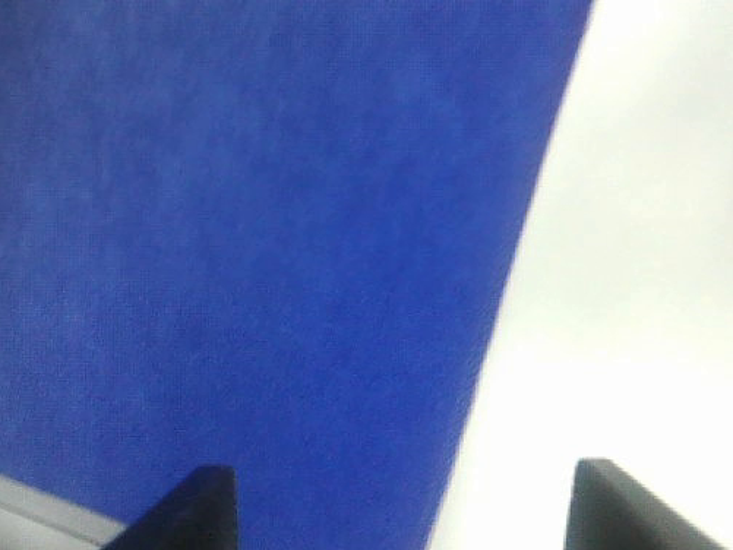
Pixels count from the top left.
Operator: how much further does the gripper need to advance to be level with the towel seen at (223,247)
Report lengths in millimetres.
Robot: 146 mm
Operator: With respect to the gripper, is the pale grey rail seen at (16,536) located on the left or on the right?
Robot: left
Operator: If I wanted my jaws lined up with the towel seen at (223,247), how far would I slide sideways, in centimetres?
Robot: left by 5.7 cm
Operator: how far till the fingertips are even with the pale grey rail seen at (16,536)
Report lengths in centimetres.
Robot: 15.2 cm
